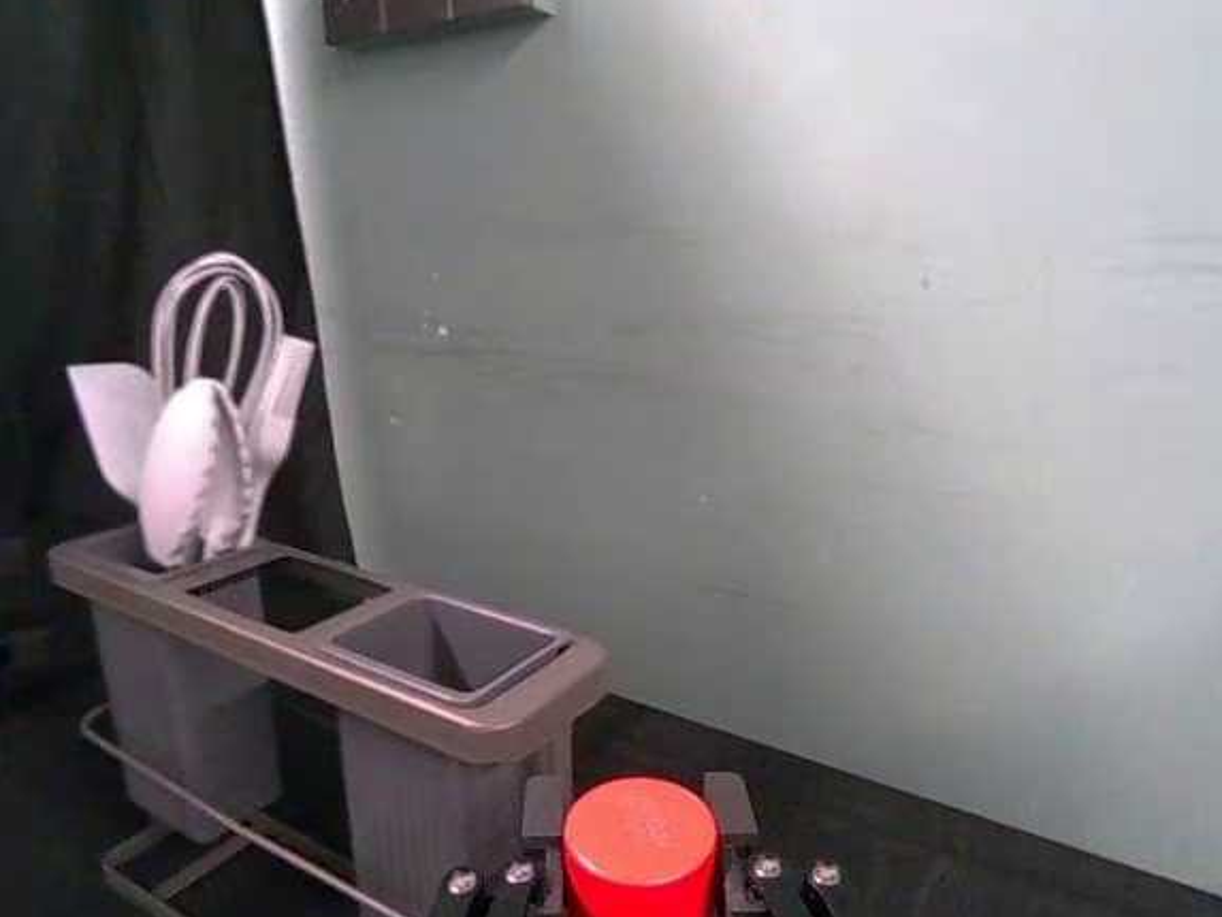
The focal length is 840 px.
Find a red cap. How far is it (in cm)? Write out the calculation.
Location: (642, 837)
Edges: (568, 878), (713, 878)
Apparent size = 713 - 568 = 145 px
Physical size ≈ 2.4 cm
Distance from the camera = focal length × physical size / apparent size = 840 × 2.4 / 145 = 13.9 cm
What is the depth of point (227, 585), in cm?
31.5
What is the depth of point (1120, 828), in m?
0.675
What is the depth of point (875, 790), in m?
0.449
